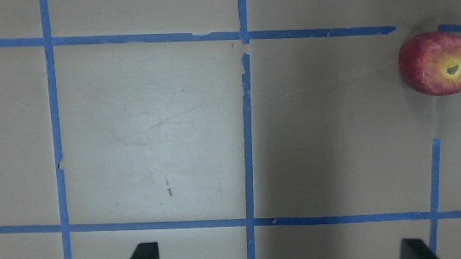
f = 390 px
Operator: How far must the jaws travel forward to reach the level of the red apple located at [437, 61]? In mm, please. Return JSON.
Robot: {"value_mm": 277}
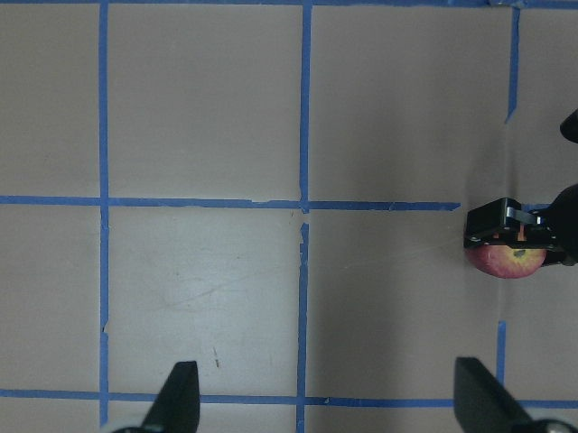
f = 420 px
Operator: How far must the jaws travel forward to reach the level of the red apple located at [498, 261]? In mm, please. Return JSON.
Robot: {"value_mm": 278}
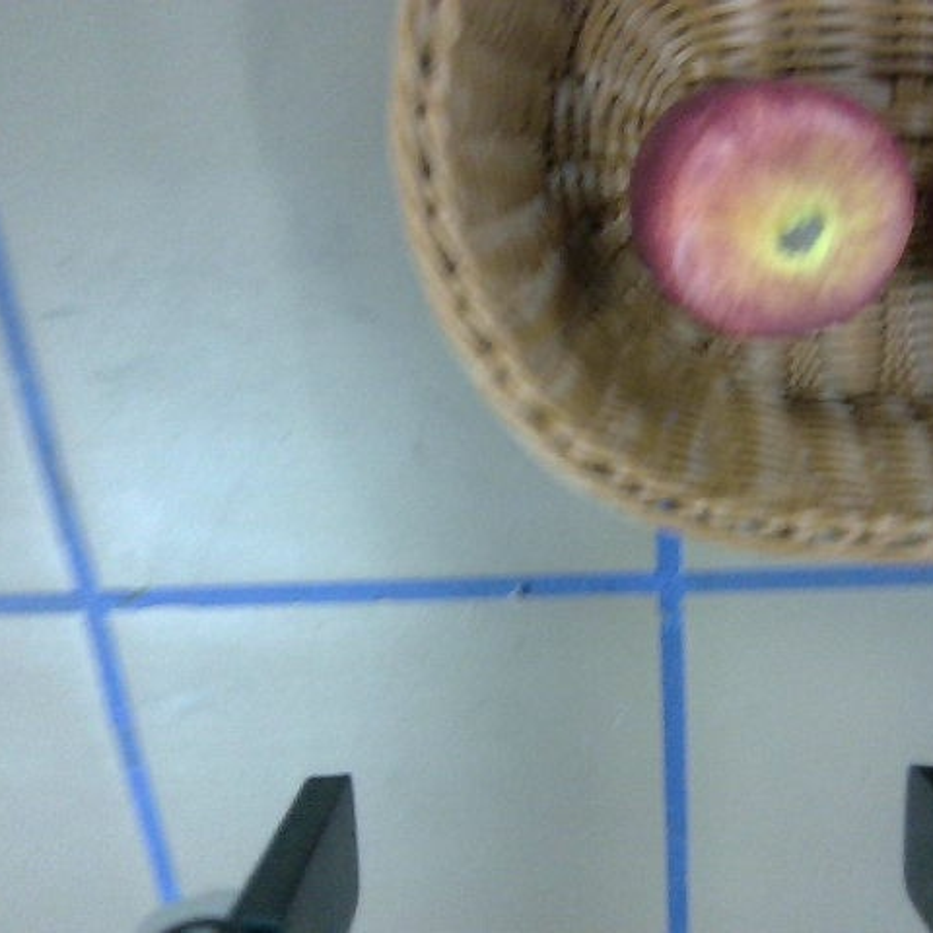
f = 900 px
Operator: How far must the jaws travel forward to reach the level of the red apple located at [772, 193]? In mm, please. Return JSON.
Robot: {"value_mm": 90}
